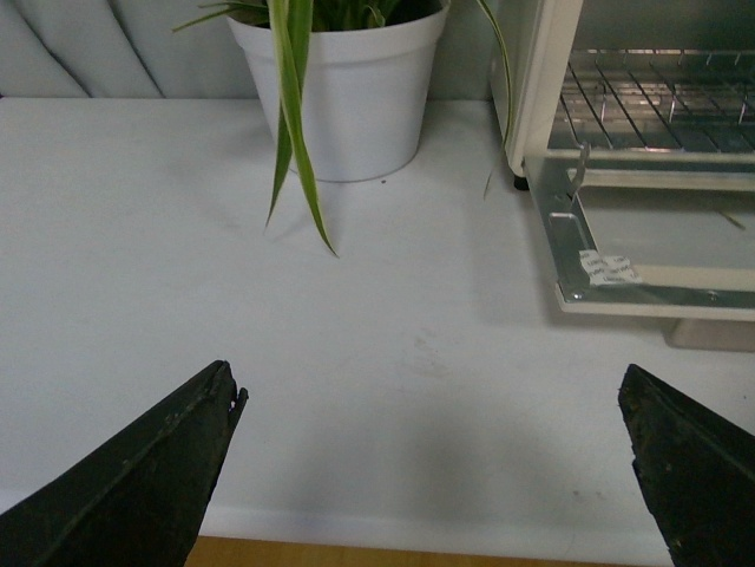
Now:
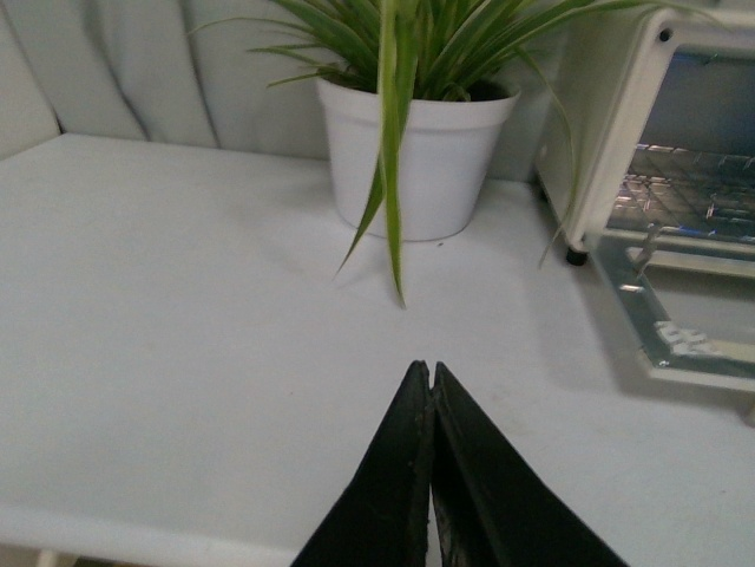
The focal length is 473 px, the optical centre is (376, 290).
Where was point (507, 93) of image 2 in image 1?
[439, 6]
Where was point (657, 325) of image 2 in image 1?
[580, 255]
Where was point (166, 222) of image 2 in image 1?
[106, 187]
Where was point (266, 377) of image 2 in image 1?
[194, 341]
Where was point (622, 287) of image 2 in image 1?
[552, 215]
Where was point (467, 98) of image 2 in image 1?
[381, 23]
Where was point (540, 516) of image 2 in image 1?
on the gripper
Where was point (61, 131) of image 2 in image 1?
[1, 96]
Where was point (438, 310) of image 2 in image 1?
[372, 253]
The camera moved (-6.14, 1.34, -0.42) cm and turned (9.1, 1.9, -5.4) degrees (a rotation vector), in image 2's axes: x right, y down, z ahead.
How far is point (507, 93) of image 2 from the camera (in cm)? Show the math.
Match in image 1: (439, 6)
Lens distortion: small
Corrected for the turn = (439, 6) rotated by (-9.1, -1.9, 5.4) degrees = (440, 107)
Shift in x = 440 - 507 = -67 px
Pixels from centre = 440 - 376 = 64 px
Depth = (focal length × move right - pixels from centre × move ahead) / shift = (473 × (-6.14) - 64 × (-0.42)) / (-67) = (-2904.22 - (-26.88)) / (-67) = -2877.34 / (-67) = 42.9 cm
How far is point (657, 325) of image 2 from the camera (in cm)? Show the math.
Match in image 1: (580, 255)
Lens distortion: small
Corrected for the turn = (580, 255) rotated by (-9.1, -1.9, 5.4) degrees = (561, 349)
Shift in x = 561 - 657 = -96 px
Pixels from centre = 561 - 376 = 185 px
Depth = (focal length × move right - pixels from centre × move ahead) / shift = (473 × (-6.14) - 185 × (-0.42)) / (-96) = (-2904.22 - (-77.7)) / (-96) = -2826.52 / (-96) = 29.4 cm
